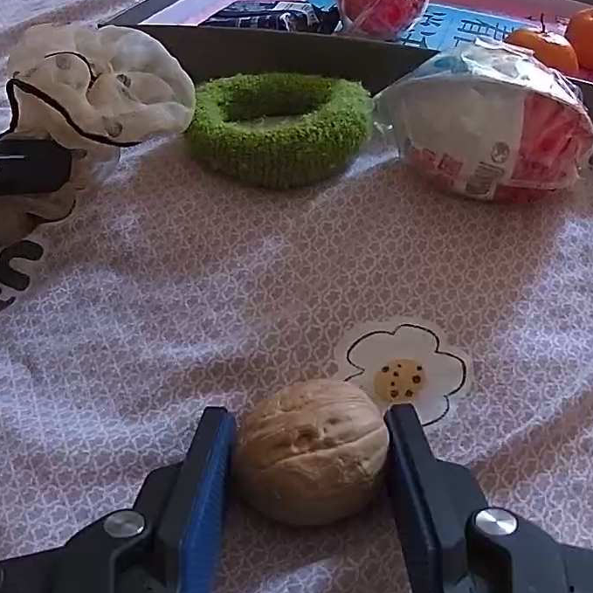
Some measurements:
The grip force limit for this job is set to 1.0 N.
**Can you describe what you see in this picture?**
A gripper holds a walnut over a patterned cloth, with a fuzzy green ring, a clear-wrapped red and white package and a pale mesh item behind it, and a tray with orange fruits at the back.

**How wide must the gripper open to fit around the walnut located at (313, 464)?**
It measures about 1.2 inches.

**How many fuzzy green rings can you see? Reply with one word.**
One

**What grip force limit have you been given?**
My grip force limit is 1.0 N.

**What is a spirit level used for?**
Checking whether a surface is level

